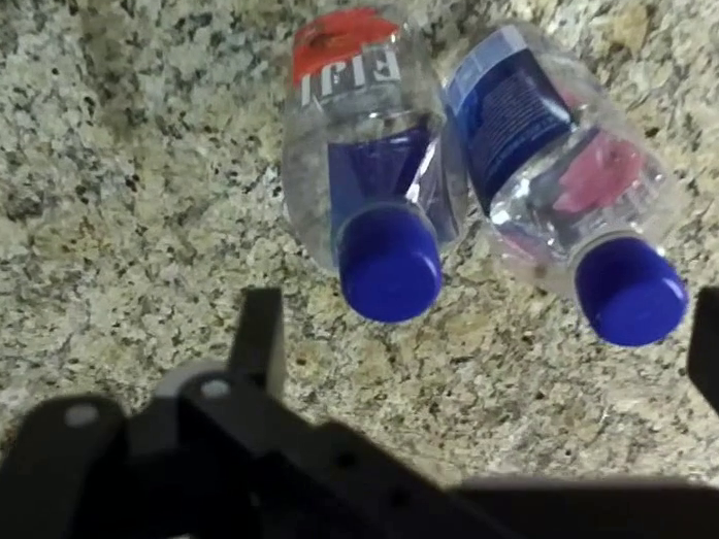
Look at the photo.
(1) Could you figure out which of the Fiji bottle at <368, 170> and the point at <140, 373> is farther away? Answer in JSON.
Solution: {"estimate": "point at <140, 373>"}
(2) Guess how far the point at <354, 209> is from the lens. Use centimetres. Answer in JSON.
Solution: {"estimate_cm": 23.5}
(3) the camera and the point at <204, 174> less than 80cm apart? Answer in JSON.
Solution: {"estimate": true}
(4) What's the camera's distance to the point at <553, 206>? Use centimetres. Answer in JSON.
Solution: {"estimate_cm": 26.2}
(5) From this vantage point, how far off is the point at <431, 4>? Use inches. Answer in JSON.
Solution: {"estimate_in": 13.8}
